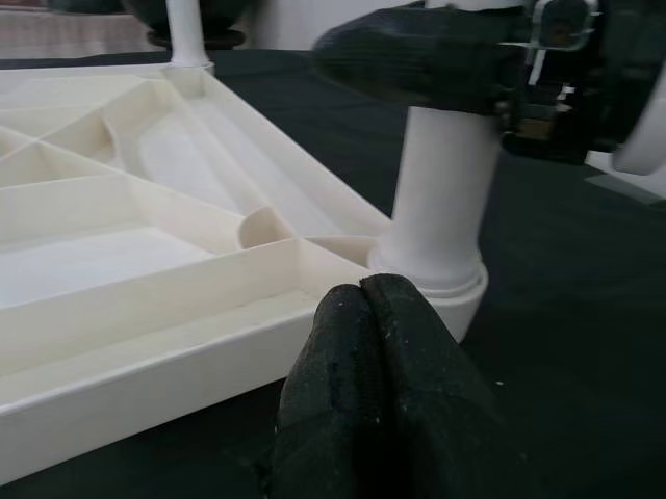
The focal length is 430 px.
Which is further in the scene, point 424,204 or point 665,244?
point 665,244

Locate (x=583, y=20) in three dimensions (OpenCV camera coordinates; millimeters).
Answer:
(71, -66, 119)

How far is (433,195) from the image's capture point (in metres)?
0.18

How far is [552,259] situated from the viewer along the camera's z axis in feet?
0.96

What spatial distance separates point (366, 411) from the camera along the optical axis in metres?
0.06

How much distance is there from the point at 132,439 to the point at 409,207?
151mm

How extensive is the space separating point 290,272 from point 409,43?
136mm

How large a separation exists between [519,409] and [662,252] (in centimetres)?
21.1

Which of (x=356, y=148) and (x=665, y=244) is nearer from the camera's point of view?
(x=665, y=244)

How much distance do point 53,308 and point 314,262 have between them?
121 mm

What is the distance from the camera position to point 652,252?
30.7 cm

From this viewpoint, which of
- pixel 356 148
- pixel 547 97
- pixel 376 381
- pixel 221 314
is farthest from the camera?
pixel 356 148

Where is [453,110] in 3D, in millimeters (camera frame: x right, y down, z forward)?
(42, -50, 149)

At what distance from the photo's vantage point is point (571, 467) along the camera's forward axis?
0.549 feet

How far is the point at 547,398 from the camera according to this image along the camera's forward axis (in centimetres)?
19.3

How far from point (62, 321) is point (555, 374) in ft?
0.75

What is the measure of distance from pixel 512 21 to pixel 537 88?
2.2 cm

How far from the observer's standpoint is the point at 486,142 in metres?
0.16

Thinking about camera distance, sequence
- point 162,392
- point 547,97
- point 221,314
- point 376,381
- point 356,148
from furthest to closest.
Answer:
point 356,148, point 221,314, point 162,392, point 547,97, point 376,381

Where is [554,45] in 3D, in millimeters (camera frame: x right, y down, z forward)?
(65, -61, 123)

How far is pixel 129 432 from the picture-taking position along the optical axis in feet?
0.55

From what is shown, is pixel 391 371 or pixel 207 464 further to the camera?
pixel 207 464

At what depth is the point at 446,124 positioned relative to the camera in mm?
159
